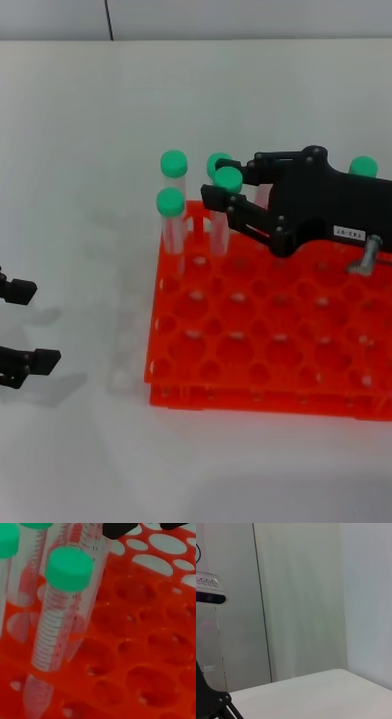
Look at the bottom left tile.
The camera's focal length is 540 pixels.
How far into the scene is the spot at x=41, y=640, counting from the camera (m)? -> roughly 0.267 m
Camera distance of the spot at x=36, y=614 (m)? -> roughly 0.307 m
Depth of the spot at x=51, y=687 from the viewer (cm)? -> roughly 28.6 cm
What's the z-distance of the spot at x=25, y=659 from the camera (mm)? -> roughly 278 mm
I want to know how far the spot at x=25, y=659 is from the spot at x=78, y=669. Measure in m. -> roughly 0.028 m
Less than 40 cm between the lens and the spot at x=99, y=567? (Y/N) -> Y
